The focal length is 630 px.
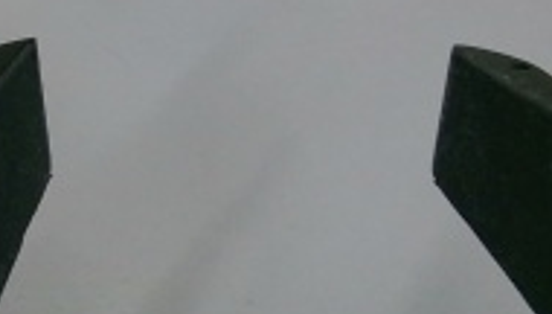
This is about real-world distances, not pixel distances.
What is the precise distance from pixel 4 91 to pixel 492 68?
0.074 m

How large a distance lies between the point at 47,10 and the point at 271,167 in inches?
3.83

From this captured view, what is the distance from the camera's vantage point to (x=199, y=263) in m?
0.189

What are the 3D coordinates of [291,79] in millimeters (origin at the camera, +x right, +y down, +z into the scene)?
(5, -26, 215)

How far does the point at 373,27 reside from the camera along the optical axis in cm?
22.7

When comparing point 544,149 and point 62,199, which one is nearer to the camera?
point 544,149

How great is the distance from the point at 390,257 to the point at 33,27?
0.141 m

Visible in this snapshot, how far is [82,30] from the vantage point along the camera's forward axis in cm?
21.3

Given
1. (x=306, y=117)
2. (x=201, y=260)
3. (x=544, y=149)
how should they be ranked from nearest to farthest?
(x=544, y=149) < (x=201, y=260) < (x=306, y=117)

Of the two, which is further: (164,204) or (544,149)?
(164,204)

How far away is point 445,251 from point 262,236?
2.18 inches

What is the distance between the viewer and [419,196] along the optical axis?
206mm

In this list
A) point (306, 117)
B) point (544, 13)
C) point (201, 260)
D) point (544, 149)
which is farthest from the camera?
point (544, 13)

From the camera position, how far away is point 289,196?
20.0 cm

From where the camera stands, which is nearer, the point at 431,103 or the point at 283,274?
the point at 283,274

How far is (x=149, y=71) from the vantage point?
0.689ft

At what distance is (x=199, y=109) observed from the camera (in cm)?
20.7

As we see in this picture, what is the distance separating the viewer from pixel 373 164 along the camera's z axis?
20.8cm

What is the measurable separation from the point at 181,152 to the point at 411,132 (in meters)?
0.076

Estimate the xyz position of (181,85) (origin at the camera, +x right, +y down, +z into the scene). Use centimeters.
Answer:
(-3.2, -2.4, 20.9)

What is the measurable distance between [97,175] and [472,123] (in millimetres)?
126

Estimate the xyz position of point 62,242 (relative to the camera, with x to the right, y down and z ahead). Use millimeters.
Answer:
(-64, 26, 186)

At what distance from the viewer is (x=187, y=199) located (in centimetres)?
19.5
